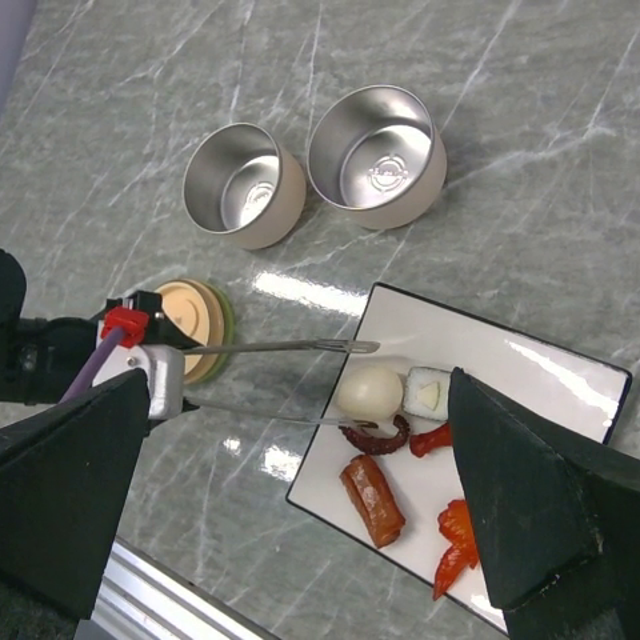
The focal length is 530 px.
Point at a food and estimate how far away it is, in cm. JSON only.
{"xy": [367, 487], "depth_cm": 44.1}
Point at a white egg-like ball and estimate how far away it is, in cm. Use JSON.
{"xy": [371, 392], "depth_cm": 43.0}
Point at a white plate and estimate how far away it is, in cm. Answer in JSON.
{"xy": [578, 392], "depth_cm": 39.1}
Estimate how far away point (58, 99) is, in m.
0.769
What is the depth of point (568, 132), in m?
0.442
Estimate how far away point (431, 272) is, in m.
0.475
